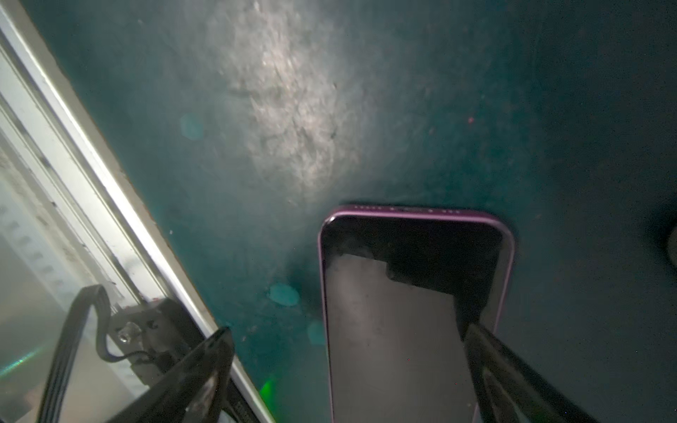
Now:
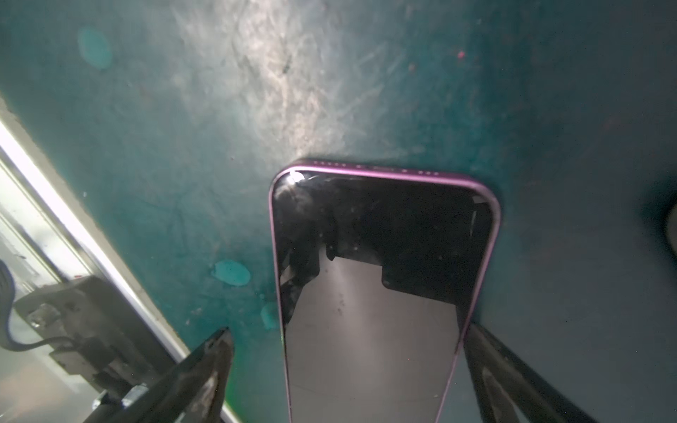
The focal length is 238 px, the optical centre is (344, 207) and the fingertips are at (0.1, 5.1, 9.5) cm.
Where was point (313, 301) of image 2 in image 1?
[356, 323]
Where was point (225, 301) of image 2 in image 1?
[277, 320]
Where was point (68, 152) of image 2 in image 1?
[162, 200]
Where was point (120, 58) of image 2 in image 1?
[209, 133]
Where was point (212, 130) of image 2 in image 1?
[274, 181]
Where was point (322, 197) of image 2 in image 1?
[363, 235]
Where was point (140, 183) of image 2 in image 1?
[215, 223]
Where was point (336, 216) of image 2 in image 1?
[375, 250]
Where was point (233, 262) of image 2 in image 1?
[285, 285]
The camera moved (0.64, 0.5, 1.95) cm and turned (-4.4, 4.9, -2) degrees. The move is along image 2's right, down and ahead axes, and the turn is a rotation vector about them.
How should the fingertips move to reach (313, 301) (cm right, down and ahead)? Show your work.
Same point in image 1: (356, 323)
Lens distortion: small
With the camera's turn undone = (356, 323) rotated by (4.4, -4.9, 2) degrees = (332, 301)
Parallax in x = 332 − 313 = 19 px
Pixels from centre = 332 − 344 = -12 px
Depth = (focal length × move right − pixels from centre × move ahead) / parallax = (238 × 0.64 − (-12) × 1.95) / 19 = (152.32 − (-23.4)) / 19 = 175.72 / 19 = 9.2 cm
Right of the camera ≈ -1.2 cm
Down from the camera ≈ 3.4 cm
From the fingertips = (right, down, depth) − fingertips = (-1.2, 3.4, 9.2) − (0.1, 5.1, 9.5) = (-1.3, -1.7, -0.3) cm
Between the fingers? maybe
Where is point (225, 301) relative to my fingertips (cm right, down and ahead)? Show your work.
Same point in image 1: (277, 320)
Lens distortion: small
With the camera's turn undone = (277, 320) rotated by (4.4, -4.9, 2) degrees = (253, 298)
Parallax in x = 253 − 225 = 28 px
Pixels from centre = 253 − 344 = -91 px
Depth = (focal length × move right − pixels from centre × move ahead) / parallax = (238 × 0.64 − (-91) × 1.95) / 28 = (152.32 − (-177.45)) / 28 = 329.77 / 28 = 11.8 cm
Right of the camera ≈ -5.9 cm
Down from the camera ≈ 4.4 cm
From the fingertips = (right, down, depth) − fingertips = (-5.9, 4.4, 11.8) − (0.1, 5.1, 9.5) = (-6.0, -0.7, 2.3) cm
Between the fingers? no
